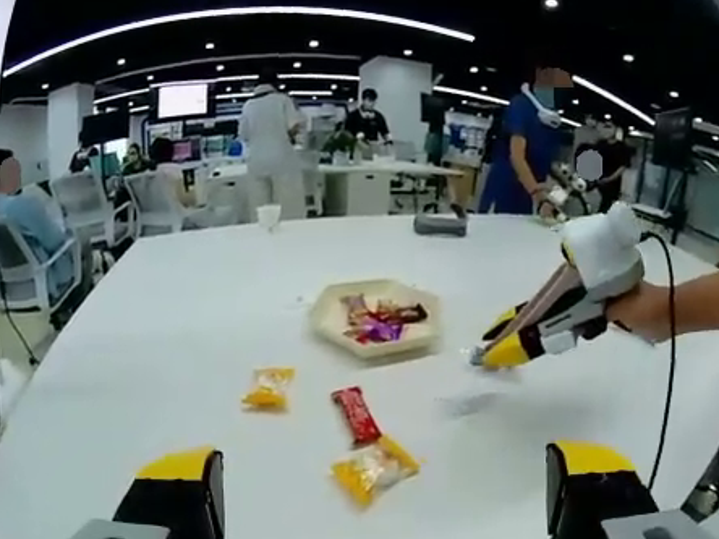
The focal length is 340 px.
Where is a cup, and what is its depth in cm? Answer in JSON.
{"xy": [269, 212], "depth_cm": 93.9}
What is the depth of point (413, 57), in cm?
508.8
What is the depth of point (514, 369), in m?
0.447
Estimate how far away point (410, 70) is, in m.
5.073
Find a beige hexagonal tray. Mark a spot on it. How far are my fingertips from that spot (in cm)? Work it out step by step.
Where the fingertips would meet: at (371, 422), depth ≈ 12.4 cm
Beige hexagonal tray: at (327, 313), depth ≈ 55.1 cm
Ahead = object depth − fingertip depth = 55.1 − 12.4 = 42.7 cm
Right of the fingertips ≈ -8.0 cm
Down from the fingertips ≈ -1.4 cm
Total distance = √(ahead² + right² + down²) = √(42.7² + (-8.0)² + (-1.4)²) = 43.5 cm
